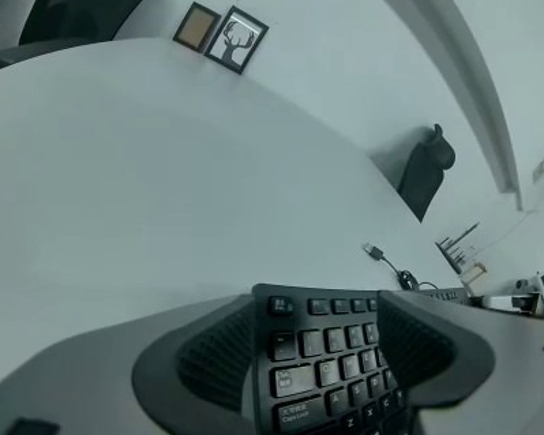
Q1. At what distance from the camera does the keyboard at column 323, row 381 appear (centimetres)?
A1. 10.1 cm

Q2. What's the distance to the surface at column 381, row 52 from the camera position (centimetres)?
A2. 58.4 cm

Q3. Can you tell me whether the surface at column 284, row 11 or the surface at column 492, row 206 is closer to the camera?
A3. The surface at column 284, row 11

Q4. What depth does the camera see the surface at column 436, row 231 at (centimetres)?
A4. 140.3 cm

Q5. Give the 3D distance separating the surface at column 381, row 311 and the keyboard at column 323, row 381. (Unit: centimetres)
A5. 5.8 cm

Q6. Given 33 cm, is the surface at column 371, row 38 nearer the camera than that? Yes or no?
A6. No

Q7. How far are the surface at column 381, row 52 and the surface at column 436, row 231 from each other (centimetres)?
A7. 151.9 cm

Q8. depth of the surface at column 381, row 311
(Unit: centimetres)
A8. 8.4 cm

